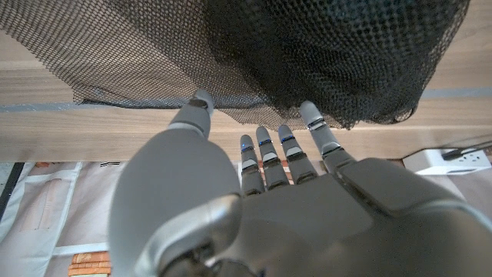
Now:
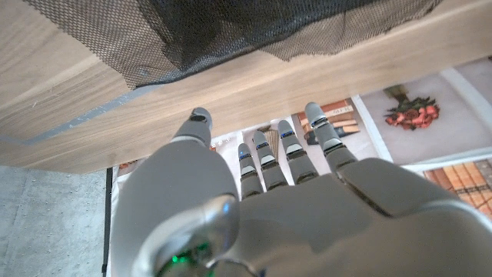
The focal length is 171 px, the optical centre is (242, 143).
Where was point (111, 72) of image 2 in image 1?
[57, 81]
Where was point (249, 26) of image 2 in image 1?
[215, 91]
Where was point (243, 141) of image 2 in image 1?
hidden
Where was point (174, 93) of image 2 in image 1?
[129, 116]
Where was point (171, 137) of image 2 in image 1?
[114, 150]
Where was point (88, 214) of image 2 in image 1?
out of view
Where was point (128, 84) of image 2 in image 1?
[74, 96]
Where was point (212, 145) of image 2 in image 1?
hidden
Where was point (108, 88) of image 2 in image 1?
[47, 92]
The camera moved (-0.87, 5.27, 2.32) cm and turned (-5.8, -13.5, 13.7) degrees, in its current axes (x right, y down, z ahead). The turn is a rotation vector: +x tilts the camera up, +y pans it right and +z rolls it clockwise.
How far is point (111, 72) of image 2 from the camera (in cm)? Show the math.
Match in image 1: (57, 81)
Lens distortion: small, but non-square pixels can throw off triangulation
Estimated depth: about 27.6 cm
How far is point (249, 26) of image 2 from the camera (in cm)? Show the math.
Match in image 1: (215, 91)
Lens distortion: small, but non-square pixels can throw off triangulation
Estimated depth: about 23.5 cm
